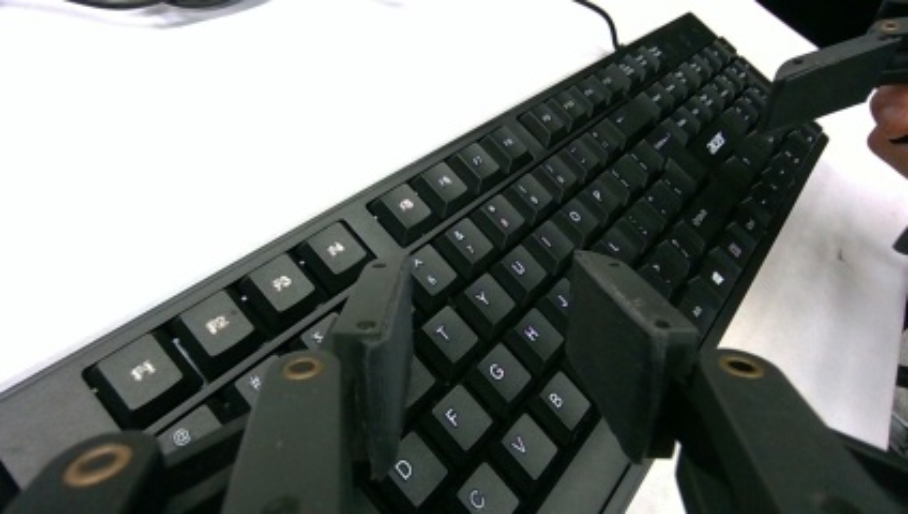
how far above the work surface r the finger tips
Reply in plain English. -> The tool tip's height over the work surface is 52 millimetres.
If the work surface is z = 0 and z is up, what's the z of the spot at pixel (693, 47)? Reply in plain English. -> Relative to the work surface, the height of the spot at pixel (693, 47) is 19 millimetres.
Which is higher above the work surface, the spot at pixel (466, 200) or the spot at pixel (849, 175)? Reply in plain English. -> The one that's higher is the spot at pixel (466, 200).
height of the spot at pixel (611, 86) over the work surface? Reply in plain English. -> The spot at pixel (611, 86) is 22 millimetres above the work surface.
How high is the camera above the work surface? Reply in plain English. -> The lens's height over the work surface is 145 millimetres.
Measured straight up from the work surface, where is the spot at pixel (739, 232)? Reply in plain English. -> The spot at pixel (739, 232) is 19 millimetres above the work surface.
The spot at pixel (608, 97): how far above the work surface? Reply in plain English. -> Measured up from the work surface, the spot at pixel (608, 97) is at 22 millimetres.
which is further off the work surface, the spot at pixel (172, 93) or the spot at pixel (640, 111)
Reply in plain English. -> Of the spot at pixel (172, 93) and the spot at pixel (640, 111), the spot at pixel (640, 111) is higher.
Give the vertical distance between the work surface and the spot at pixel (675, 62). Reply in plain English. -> Relative to the work surface, the height of the spot at pixel (675, 62) is 19 millimetres.
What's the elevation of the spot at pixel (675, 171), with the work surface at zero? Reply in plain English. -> Measured up from the work surface, the spot at pixel (675, 171) is at 20 millimetres.
